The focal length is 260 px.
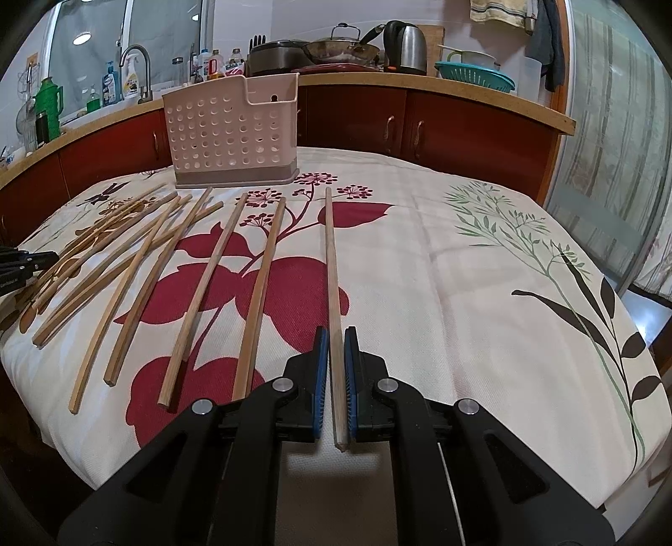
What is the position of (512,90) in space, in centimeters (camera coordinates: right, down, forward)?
(63.4, -65.2, 59.7)

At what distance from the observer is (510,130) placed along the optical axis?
1.392ft

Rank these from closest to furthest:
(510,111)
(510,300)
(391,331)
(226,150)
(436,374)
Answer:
(436,374) < (391,331) < (510,300) < (226,150) < (510,111)

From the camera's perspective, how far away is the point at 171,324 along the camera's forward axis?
0.13 m

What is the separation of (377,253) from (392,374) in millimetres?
103

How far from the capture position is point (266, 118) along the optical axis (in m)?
0.26

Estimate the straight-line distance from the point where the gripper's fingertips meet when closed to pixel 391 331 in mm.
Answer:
31

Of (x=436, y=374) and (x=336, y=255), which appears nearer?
(x=436, y=374)

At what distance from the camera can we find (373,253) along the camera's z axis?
198 mm

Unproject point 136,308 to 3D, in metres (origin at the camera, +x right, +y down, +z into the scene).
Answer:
(-0.134, 0.026, 0.134)

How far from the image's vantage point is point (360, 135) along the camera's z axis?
67.3 cm

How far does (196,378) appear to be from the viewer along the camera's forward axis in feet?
0.36

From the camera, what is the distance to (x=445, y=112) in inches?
19.76

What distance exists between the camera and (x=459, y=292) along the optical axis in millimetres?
165

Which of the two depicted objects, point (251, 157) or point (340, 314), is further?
point (251, 157)

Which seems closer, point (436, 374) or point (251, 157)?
point (436, 374)

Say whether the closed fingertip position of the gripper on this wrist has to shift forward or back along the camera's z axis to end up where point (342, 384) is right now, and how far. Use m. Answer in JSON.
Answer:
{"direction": "back", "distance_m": 0.022}

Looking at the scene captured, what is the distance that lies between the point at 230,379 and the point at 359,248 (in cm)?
13.4

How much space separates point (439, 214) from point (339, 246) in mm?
129

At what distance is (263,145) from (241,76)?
3.74 inches

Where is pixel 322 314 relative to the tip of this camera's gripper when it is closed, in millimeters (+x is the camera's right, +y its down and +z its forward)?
(-9, -11, 19)

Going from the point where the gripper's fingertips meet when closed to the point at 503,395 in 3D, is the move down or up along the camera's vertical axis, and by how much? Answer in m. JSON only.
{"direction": "down", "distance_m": 0.028}

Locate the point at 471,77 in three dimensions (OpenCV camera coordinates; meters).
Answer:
(0.446, -0.639, 0.590)

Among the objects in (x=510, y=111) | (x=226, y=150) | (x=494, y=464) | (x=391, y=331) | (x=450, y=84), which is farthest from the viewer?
(x=450, y=84)

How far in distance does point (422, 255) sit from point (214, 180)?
282 mm

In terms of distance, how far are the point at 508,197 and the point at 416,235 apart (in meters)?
0.26

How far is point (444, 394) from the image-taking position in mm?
107
